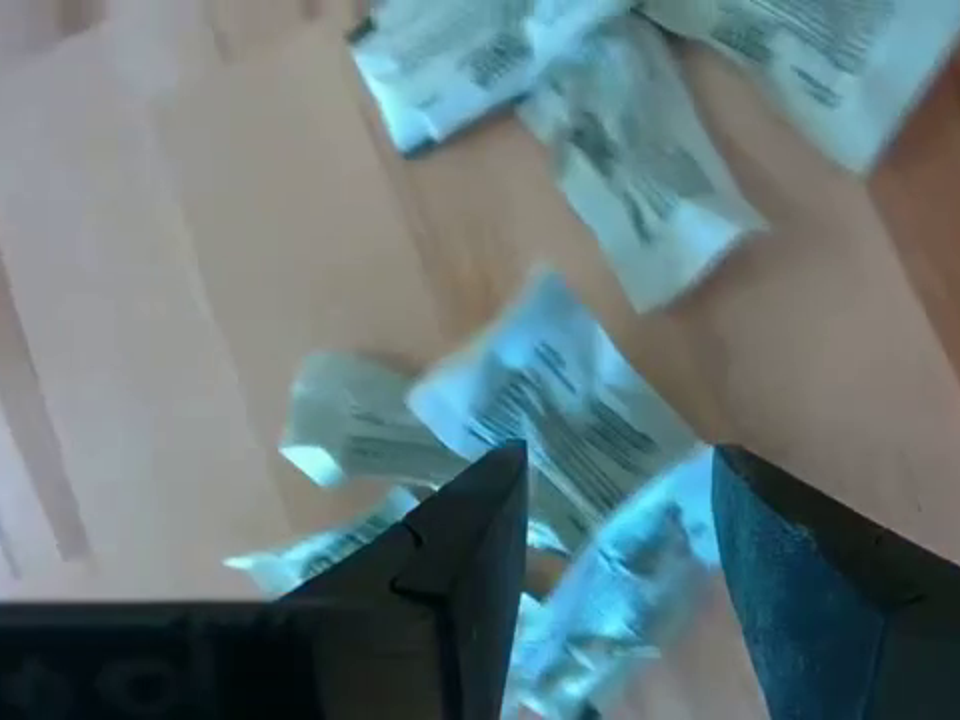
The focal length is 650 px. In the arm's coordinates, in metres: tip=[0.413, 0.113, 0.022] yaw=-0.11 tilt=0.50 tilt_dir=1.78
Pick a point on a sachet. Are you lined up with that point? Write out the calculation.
Sachet: pixel (625, 581)
Going straight down, the gripper lands at: (634, 476)
Offset right in the picture ≈ -0.001 m
Offset up in the picture ≈ -0.018 m
Picture right, in the arm's axes = (cos(yaw), sin(yaw)) = (cos(-0.11), sin(-0.11)) = (0.994, -0.110)
Picture up, in the arm's axes = (-sin(yaw), cos(yaw)) = (0.110, 0.994)
Move = offset right × picture right + offset up × picture up = -0.001 × (0.994, -0.110) + (-0.018) × (0.110, 0.994) = (-0.003, -0.018) m
New position = tip + move = (0.413, 0.113) + (-0.003, -0.018) = (0.410, 0.095) m
Distance to move = √((-0.003)² + (-0.018)²) = 0.018 m
Lined up (within 0.02 m)? 0.018 < 0.02, so yes
